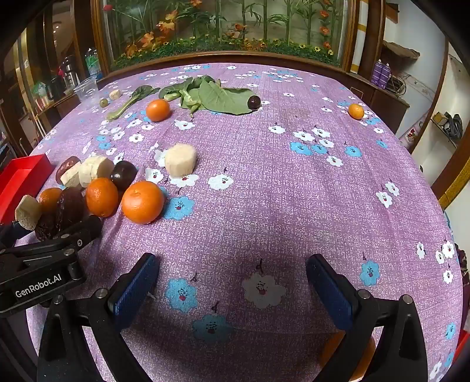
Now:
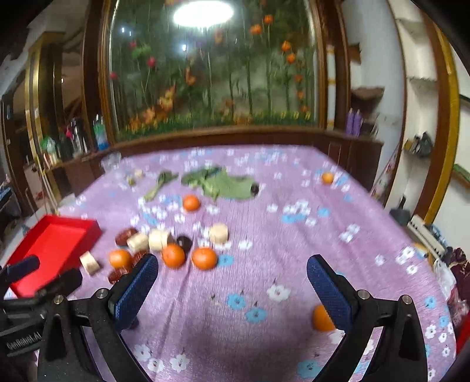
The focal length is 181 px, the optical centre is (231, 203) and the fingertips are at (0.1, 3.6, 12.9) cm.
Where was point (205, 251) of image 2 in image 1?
[140, 191]
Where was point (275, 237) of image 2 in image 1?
[276, 174]
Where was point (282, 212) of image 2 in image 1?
[292, 137]
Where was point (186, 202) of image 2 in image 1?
[148, 108]
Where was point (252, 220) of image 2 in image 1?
[241, 142]
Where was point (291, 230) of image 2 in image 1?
[304, 168]
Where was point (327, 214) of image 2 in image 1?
[358, 157]
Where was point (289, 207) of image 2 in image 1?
[303, 134]
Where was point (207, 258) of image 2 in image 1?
[143, 203]
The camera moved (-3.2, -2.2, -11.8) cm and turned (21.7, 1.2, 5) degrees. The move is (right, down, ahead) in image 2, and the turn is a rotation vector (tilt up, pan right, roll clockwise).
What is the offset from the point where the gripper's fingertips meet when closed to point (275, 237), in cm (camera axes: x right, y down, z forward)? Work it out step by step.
Same point in image 1: (276, 174)
Lens distortion: small
Corrected for the turn = (276, 174) rotated by (-21.7, -1.2, -5) degrees = (273, 240)
Parallax in y = 240 - 237 = 3 px, too small to triangulate
Depth ≈ 27.7 cm
Right of the camera ≈ 6.9 cm
Down from the camera ≈ 5.5 cm
From the fingertips = (right, down, depth) - fingertips = (6.9, 5.5, 27.7) - (0.1, 3.6, 12.9) = (6.8, 1.9, 14.8) cm
Would the fingertips close on that exact spot? no
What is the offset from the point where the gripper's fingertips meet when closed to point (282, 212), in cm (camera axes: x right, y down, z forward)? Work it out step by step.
Same point in image 1: (292, 137)
Lens distortion: small
Corrected for the turn = (292, 137) rotated by (-21.7, -1.2, -5) degrees = (281, 204)
Parallax in y = 204 - 212 = -8 px, too small to triangulate
Depth ≈ 33.3 cm
Right of the camera ≈ 9.6 cm
Down from the camera ≈ 1.8 cm
From the fingertips = (right, down, depth) - fingertips = (9.6, 1.8, 33.3) - (0.1, 3.6, 12.9) = (9.5, -1.8, 20.4) cm
Would the fingertips close on that exact spot? no
